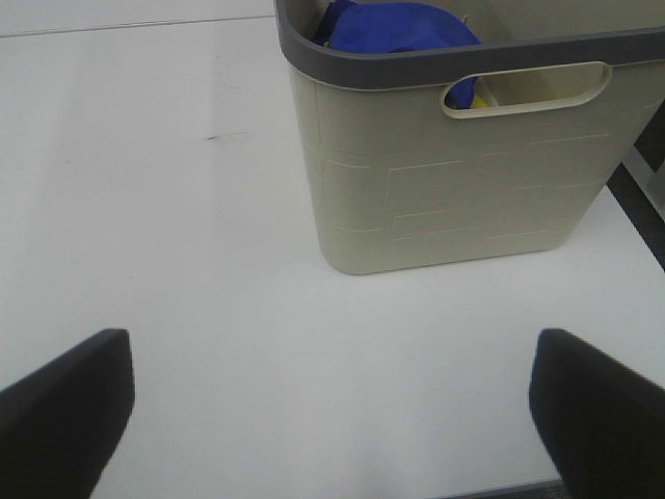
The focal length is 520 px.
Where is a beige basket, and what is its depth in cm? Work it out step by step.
Location: (457, 178)
Edges: (300, 137), (636, 137)
Apparent size = 636 - 300 = 336 px
True size: about 21.7 cm
Distance = focal length * true size / apparent size = 520 * 21.7 / 336 = 33.6 cm
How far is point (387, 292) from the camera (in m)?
0.43
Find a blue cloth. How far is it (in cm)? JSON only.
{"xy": [401, 26], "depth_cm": 49.5}
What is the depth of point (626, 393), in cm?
9.0
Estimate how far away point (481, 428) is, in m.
0.36
